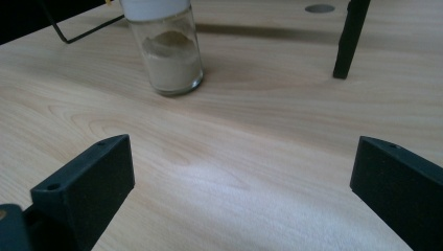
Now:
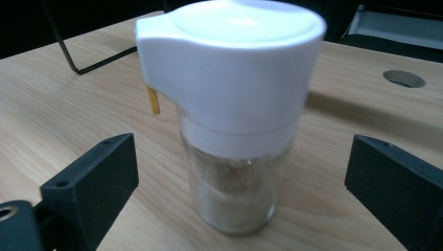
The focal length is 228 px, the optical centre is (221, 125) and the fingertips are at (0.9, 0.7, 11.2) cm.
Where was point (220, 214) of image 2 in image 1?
[161, 75]
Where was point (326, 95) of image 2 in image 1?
[254, 26]
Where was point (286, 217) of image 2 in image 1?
[211, 86]
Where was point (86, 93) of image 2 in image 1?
[75, 52]
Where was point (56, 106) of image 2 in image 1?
[54, 62]
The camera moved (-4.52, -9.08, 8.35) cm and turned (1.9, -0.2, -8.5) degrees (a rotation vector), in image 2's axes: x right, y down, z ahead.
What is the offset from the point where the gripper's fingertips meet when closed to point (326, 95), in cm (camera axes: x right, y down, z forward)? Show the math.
In image 1: (254, 26)
Lens distortion: small
Without the rotation = (254, 26) rotated by (-1.9, 0.2, 8.5) degrees = (268, 41)
Shift in x = 268 - 326 = -58 px
Pixels from centre = 268 - 221 = 47 px
Depth = (focal length * move right - pixels from centre * move ahead) / shift = (228 * (-4.52) - 47 * 8.35) / (-58) = (-1030.56 - 392.45) / (-58) = -1423.01 / (-58) = 24.5 cm
Right of the camera = (x - centre x) * depth / focal length = (326 - 221) * 24.5 / 228 = 11.3 cm
Down from the camera = (y - centre y) * depth / focal length = (95 - 125) * 24.5 / 228 = -3.2 cm
Offset = (right, down, depth) - fingertips = (11.3, -3.2, 24.5) - (0.9, 0.7, 11.2) = (10.4, -3.9, 13.3) cm
Would closing now pinch that exact spot? no
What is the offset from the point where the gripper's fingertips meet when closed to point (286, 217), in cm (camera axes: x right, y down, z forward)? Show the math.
In image 1: (211, 86)
Lens distortion: small
Without the rotation = (211, 86) rotated by (-1.9, 0.2, 8.5) degrees = (217, 93)
Shift in y = 93 - 217 = -124 px
Pixels from centre = 93 - 125 = -32 px
Depth = (focal length * move down - pixels from centre * move ahead) / shift = (228 * (-9.08) - (-32) * 8.35) / (-124) = (-2070.24 - (-267.2)) / (-124) = -1803.04 / (-124) = 14.5 cm
Right of the camera = (x - centre x) * depth / focal length = (286 - 221) * 14.5 / 228 = 4.1 cm
Down from the camera = (y - centre y) * depth / focal length = (217 - 125) * 14.5 / 228 = 5.9 cm
Offset = (right, down, depth) - fingertips = (4.1, 5.9, 14.5) - (0.9, 0.7, 11.2) = (3.2, 5.2, 3.3) cm
Would closing now pinch that exact spot? no
